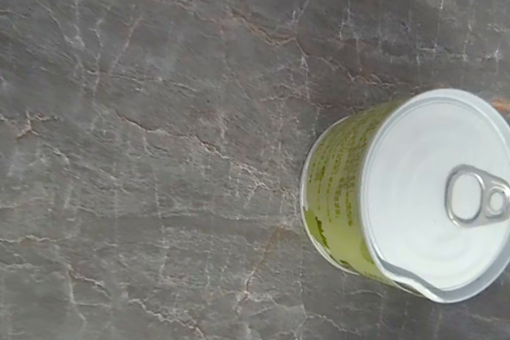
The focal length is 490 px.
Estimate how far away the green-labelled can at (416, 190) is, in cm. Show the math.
True size ≈ 7.2 cm
Edge pixels: (384, 284), (451, 89)
Size in pixels = √((451 − 384)² + (284 − 89)²) = 206 px
Distance = focal length × true size / size in pixels = 490 × 7.2 / 206 = 17.1 cm
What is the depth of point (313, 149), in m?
0.225
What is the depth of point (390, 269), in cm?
17.8
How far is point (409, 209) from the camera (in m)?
0.179
